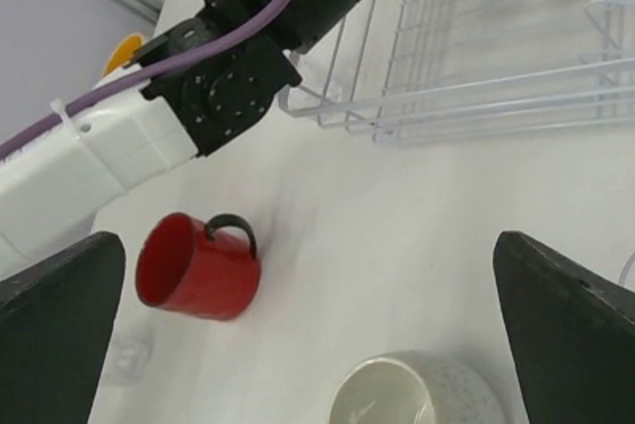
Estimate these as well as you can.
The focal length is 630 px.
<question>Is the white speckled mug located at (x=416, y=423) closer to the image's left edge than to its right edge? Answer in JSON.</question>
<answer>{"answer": "no"}</answer>
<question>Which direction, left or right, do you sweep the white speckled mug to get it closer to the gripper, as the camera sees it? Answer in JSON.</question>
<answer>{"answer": "left"}</answer>
